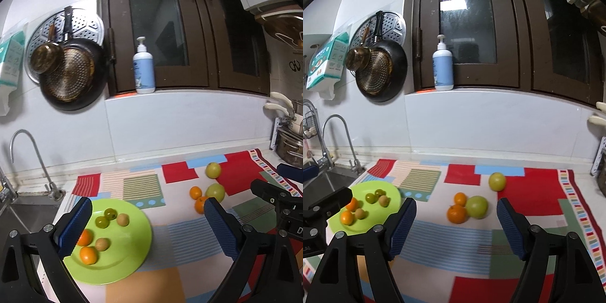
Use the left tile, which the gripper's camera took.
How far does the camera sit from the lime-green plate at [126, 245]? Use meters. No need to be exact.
In this image, the depth of the lime-green plate at [126, 245] is roughly 0.23m.
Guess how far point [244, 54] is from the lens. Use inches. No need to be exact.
The range from the camera to point [244, 54] is 17in.
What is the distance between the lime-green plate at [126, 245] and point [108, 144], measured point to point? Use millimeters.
The vector from the lime-green plate at [126, 245] to point [108, 144] has a length of 312mm.
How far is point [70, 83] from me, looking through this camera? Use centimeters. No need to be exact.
Seen from the camera, point [70, 83] lies at a depth of 31cm.
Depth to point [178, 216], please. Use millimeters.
In this image, the depth of point [178, 216] is roughly 296mm.
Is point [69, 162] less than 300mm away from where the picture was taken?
No.
